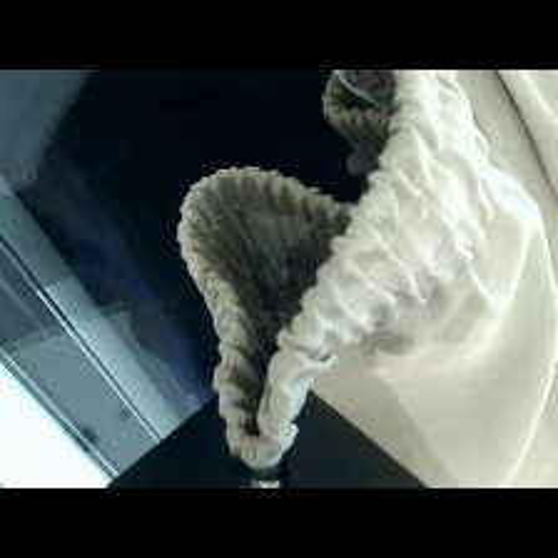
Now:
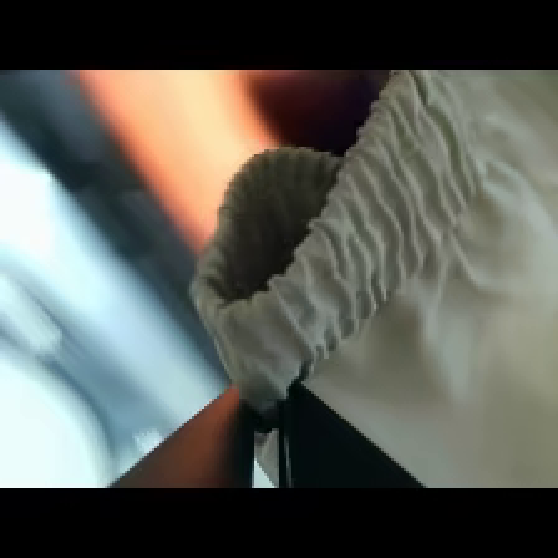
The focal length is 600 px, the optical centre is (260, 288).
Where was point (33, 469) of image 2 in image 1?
out of view
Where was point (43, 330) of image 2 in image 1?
out of view
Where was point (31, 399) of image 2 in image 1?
out of view
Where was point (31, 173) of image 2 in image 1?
out of view
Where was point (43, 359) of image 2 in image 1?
out of view
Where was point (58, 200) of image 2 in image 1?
out of view
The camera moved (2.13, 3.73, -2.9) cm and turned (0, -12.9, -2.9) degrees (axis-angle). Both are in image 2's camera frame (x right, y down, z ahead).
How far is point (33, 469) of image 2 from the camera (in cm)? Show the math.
In image 1: out of view, so can't triangulate
Depth ≈ 24.3 cm
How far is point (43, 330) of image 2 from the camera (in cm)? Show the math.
In image 1: out of view, so can't triangulate
Depth ≈ 22.4 cm
